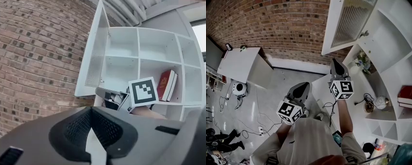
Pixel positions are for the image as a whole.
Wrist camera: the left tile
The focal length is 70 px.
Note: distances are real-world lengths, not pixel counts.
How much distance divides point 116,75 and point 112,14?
3.708 feet

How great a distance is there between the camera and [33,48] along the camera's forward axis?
405 millimetres

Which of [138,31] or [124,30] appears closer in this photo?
[138,31]

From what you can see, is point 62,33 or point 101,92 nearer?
point 101,92

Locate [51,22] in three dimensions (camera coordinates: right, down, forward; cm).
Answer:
(-49.7, -57.7, 45.1)

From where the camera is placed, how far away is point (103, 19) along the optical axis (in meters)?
0.39

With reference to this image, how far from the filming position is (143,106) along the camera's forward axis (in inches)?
6.83

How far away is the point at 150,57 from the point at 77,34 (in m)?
0.87

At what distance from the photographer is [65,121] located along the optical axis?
0.222 ft

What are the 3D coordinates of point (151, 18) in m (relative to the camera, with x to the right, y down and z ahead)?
(1.046, -1.218, 1.006)

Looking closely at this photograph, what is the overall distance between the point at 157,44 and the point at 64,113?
3.379 feet

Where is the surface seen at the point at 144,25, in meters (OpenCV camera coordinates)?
(0.897, -1.105, 1.134)

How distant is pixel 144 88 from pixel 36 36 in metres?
0.82

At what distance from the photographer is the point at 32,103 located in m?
0.45

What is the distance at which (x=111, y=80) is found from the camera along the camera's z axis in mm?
796

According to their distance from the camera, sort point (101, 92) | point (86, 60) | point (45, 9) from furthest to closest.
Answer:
point (45, 9) > point (86, 60) > point (101, 92)

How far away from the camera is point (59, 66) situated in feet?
1.89

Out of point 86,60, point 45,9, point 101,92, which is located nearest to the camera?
point 101,92

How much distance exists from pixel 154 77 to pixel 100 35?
682mm

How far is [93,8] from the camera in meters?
0.75

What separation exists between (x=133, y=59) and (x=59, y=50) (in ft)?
2.20

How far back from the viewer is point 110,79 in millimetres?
799

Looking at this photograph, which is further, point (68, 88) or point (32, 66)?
point (68, 88)
